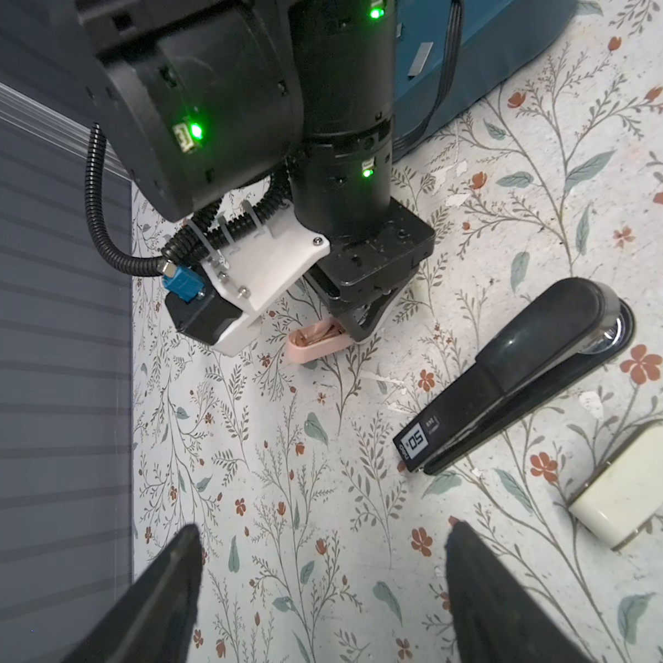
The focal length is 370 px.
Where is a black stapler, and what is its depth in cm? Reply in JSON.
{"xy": [573, 327], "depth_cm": 17.2}
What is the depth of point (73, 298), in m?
0.62
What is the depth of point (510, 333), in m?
0.19
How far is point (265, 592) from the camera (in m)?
0.34
